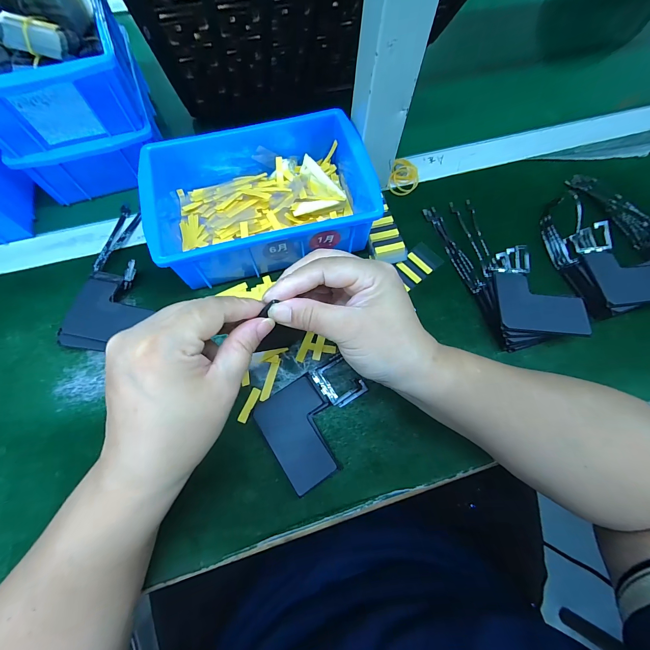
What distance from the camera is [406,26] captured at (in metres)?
0.214

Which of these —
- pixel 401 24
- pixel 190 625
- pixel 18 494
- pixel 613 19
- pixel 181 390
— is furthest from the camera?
pixel 613 19

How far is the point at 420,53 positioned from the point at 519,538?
559 mm

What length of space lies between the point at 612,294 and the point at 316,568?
39.1 cm

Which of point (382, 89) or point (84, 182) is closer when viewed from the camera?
point (382, 89)

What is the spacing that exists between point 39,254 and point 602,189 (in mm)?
617

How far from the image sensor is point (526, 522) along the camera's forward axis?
0.430m

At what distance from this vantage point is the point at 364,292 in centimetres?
18.9

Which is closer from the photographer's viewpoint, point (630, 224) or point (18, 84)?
point (18, 84)

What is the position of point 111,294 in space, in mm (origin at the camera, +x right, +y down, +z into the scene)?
(-193, -27, 277)

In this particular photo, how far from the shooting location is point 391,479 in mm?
241

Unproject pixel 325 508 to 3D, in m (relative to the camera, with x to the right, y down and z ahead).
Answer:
(0.001, 0.140, 0.232)

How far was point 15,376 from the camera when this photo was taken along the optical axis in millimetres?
265

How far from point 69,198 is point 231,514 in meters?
0.362

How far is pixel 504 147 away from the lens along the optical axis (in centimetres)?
39.0

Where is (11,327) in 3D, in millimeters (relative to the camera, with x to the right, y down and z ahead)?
(-292, 3, 285)

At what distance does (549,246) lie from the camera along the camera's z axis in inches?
12.61

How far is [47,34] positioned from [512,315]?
0.450 metres

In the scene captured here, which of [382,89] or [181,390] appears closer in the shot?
[181,390]

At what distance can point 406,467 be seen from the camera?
245 millimetres

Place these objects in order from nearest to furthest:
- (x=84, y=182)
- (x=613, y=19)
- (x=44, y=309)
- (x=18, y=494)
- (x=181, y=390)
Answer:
(x=181, y=390)
(x=18, y=494)
(x=44, y=309)
(x=84, y=182)
(x=613, y=19)

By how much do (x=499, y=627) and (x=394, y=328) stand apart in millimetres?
224

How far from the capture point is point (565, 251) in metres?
0.309
